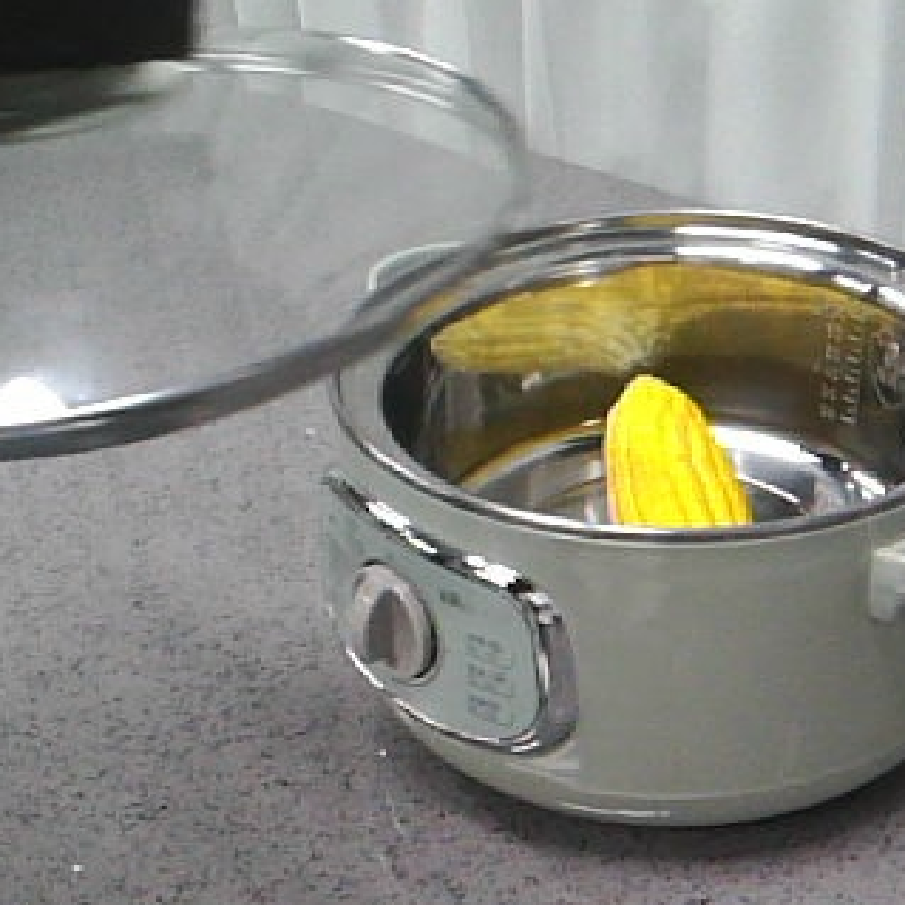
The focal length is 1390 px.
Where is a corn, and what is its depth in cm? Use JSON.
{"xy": [670, 478], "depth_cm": 49.5}
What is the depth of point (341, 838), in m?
0.486
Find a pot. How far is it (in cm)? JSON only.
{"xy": [676, 676], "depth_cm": 41.6}
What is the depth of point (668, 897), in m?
0.461
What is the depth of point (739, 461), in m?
0.574
